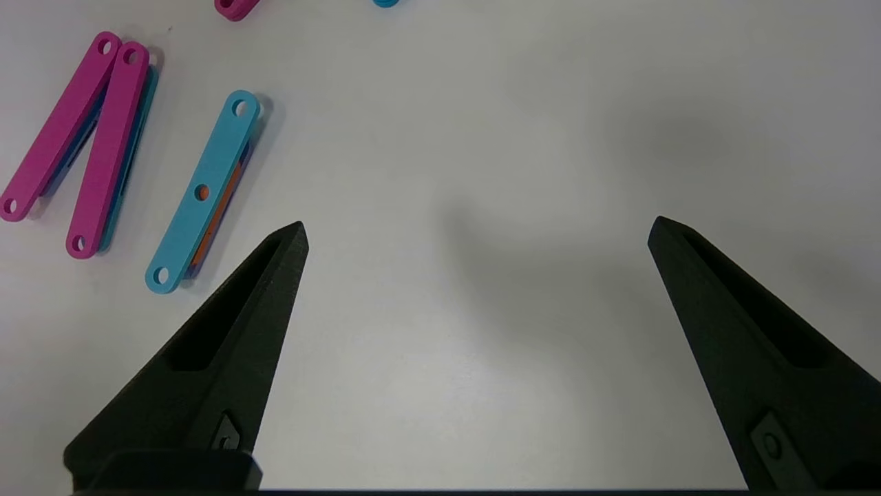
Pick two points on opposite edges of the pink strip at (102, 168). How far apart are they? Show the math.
Physical size: about 12.8 cm
Opposite edges: (79, 258), (136, 43)
Size in the image = sqrt((136 - 79)^2 + (258 - 43)^2) = 222 px
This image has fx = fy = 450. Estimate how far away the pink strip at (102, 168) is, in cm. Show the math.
Depth = focal length * physical size / size in the image = 450 * 12.8 / 222 = 25.9 cm
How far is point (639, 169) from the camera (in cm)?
20.6
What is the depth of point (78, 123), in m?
0.263
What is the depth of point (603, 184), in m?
0.209
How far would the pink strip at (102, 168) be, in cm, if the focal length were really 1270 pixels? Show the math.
Depth = focal length * physical size / size in the image = 1270 * 12.8 / 222 = 73.2 cm
